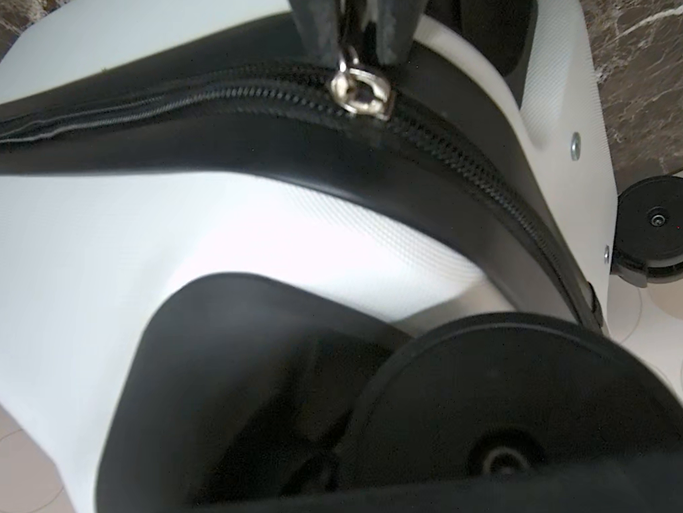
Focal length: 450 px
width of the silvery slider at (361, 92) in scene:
0.5 inches
